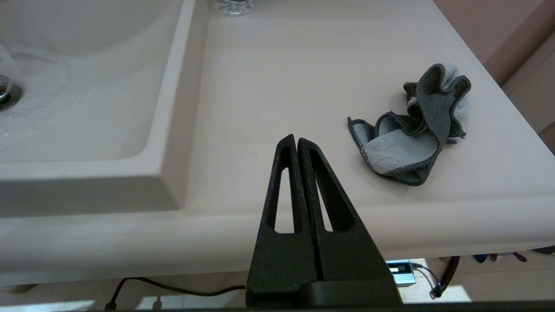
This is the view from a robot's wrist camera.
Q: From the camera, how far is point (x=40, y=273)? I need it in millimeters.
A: 228
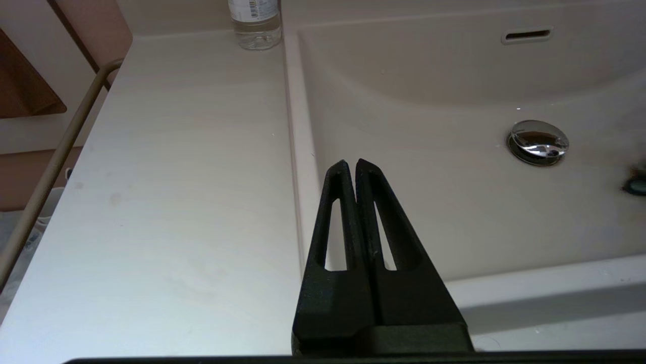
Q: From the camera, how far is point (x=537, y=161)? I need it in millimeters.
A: 404
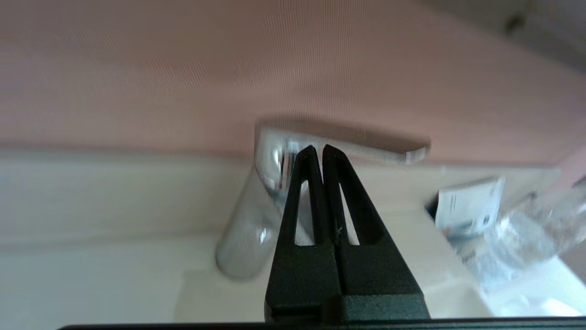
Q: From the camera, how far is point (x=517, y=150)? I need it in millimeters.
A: 436
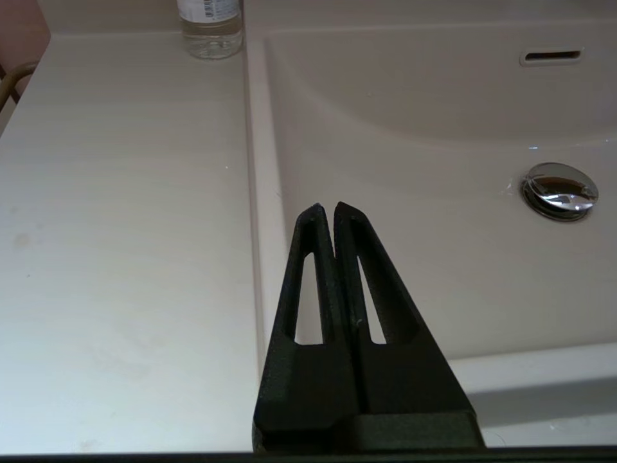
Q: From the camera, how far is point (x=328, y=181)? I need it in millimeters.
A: 389
